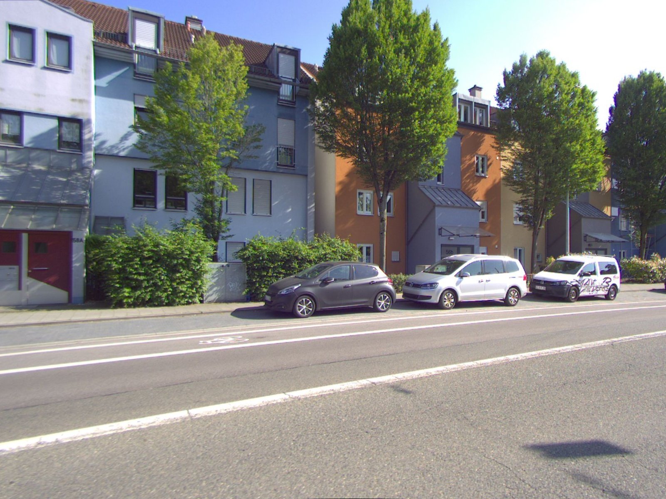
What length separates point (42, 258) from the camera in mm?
12844

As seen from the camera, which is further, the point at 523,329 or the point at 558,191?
the point at 558,191

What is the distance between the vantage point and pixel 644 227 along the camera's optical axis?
3058 centimetres

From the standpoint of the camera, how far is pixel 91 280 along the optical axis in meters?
13.9

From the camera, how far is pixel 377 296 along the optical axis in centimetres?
1227

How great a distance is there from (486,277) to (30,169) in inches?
608

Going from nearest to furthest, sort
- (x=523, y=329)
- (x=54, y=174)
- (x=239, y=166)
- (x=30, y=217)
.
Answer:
1. (x=523, y=329)
2. (x=30, y=217)
3. (x=54, y=174)
4. (x=239, y=166)

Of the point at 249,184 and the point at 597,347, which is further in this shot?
the point at 249,184

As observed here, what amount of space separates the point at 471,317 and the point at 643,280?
2053cm

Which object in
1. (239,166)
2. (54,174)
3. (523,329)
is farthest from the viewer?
(239,166)

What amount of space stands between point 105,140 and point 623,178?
28766 mm

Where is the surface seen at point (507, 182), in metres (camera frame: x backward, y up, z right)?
(-25.56, 4.12, 11.15)

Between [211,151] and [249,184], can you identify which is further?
[249,184]

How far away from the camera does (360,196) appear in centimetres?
2526

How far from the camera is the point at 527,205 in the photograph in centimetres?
2268

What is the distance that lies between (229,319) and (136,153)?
913cm

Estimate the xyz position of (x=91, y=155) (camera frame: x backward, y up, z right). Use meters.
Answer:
(-15.78, 3.35, -8.94)

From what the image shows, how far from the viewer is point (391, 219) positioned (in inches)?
866

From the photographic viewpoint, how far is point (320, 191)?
2206cm

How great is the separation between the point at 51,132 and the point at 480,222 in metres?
21.3

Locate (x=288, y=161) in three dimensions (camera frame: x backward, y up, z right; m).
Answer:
(-18.83, 3.84, -2.00)

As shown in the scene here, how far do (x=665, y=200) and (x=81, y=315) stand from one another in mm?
31696

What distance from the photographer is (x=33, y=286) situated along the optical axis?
12752 mm
